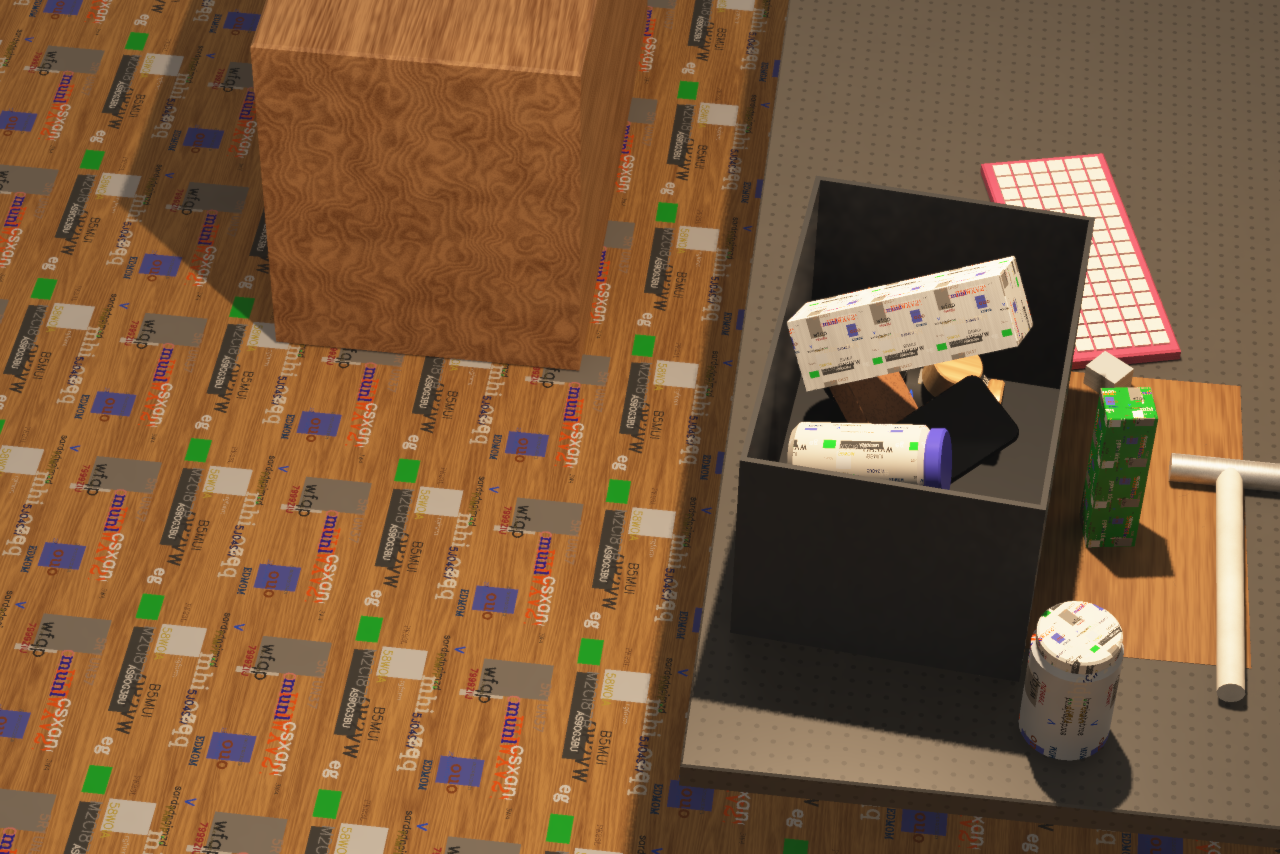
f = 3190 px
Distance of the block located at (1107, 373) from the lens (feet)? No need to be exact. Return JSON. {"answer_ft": 10}
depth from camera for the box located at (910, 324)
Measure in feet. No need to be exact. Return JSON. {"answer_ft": 9}
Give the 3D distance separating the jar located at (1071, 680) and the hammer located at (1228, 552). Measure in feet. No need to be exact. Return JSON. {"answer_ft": 1}
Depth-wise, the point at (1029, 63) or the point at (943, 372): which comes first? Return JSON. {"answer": "point at (943, 372)"}
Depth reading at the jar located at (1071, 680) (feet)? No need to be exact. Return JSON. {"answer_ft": 9}
